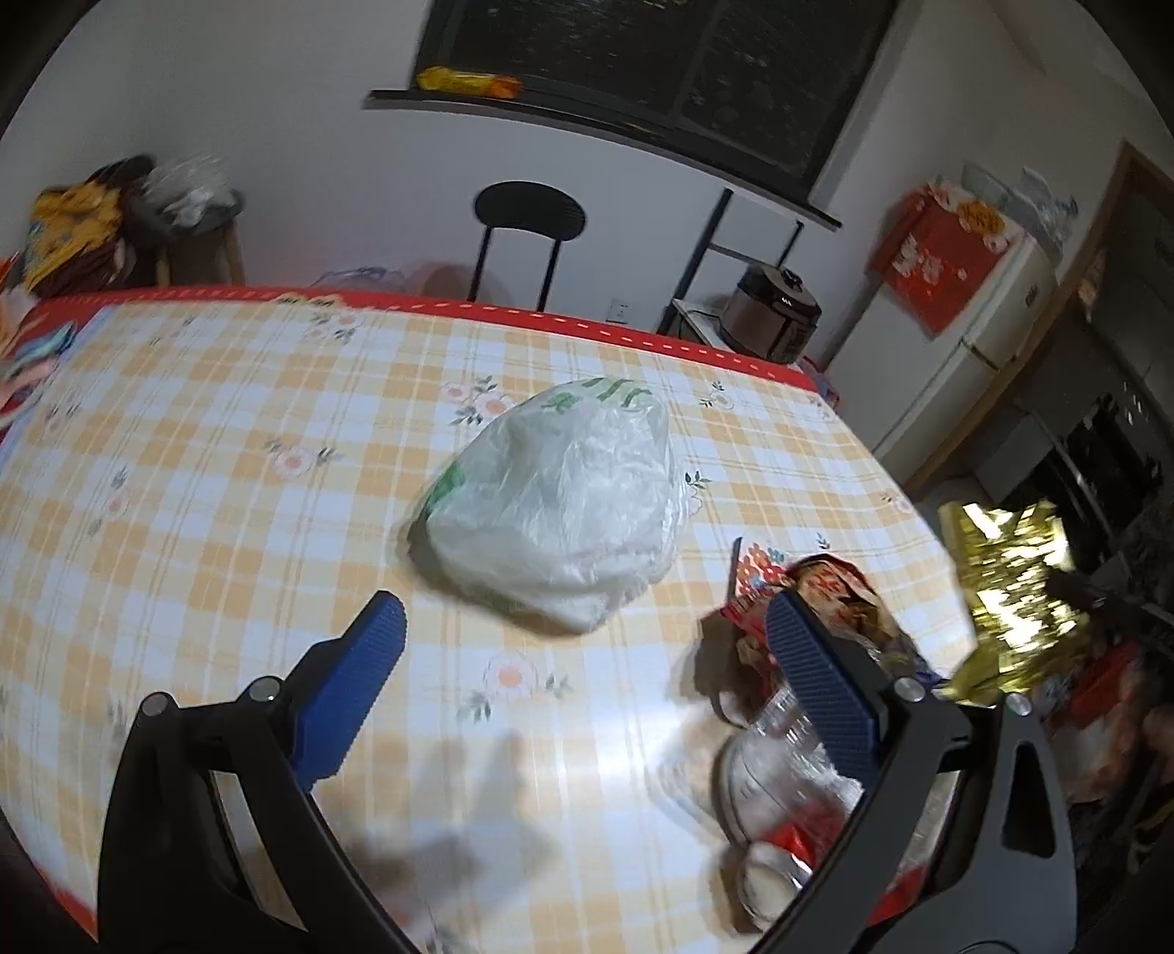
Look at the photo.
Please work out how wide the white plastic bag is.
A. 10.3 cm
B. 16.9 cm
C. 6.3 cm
B. 16.9 cm
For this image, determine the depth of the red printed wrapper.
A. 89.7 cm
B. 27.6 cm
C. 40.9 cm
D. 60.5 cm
B. 27.6 cm
